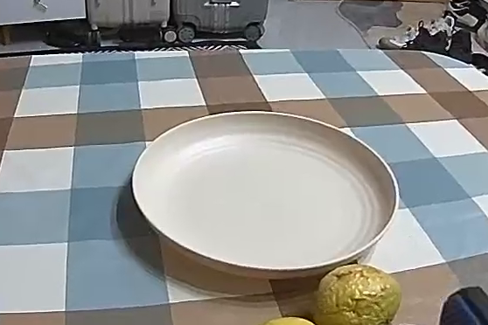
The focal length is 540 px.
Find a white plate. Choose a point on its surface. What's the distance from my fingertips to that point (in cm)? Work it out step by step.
Where the fingertips would meet: at (214, 272), depth ≈ 13.1 cm
White plate: at (252, 193), depth ≈ 41.7 cm
Forward = object depth − fingertip depth = 41.7 − 13.1 = 28.6 cm
Right of the fingertips ≈ 2.9 cm
Down from the fingertips ≈ 1.3 cm
Total distance = √(forward² + right² + down²) = √(28.6² + 2.9² + 1.3²) = 28.8 cm
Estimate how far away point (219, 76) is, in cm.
61.6
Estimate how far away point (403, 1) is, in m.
2.58
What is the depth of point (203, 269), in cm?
35.0
